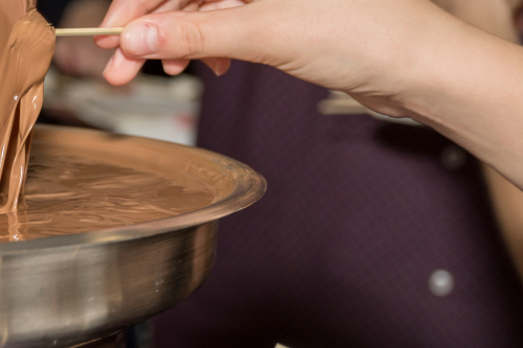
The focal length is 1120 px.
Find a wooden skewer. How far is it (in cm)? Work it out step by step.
Position in the image: (87, 31)
Edges: (54, 32), (123, 29)
Span in pixels = sqrt((123 - 54)^2 + (32 - 29)^2) = 69 px
True span: about 3.3 cm
Distance = focal length * true span / span in pixels = 1120 * 3.3 / 69 = 53.6 cm
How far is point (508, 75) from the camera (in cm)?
55.5
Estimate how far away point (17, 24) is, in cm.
48.7
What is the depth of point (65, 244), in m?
0.395
